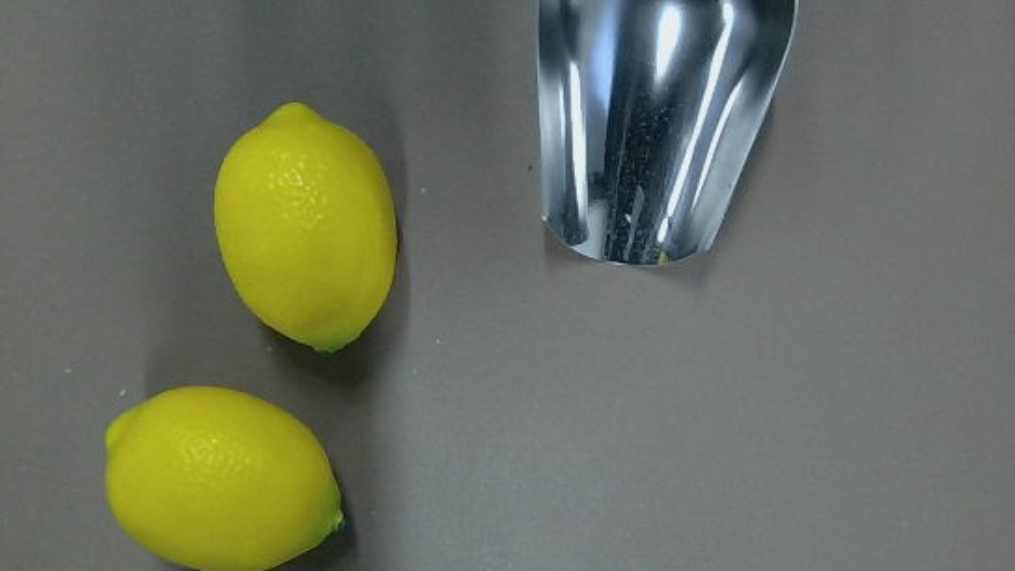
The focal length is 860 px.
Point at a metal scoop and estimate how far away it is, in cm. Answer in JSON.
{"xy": [665, 71], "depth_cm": 33.8}
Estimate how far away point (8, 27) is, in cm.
35.4
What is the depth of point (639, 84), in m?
0.339
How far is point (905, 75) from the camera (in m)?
0.366
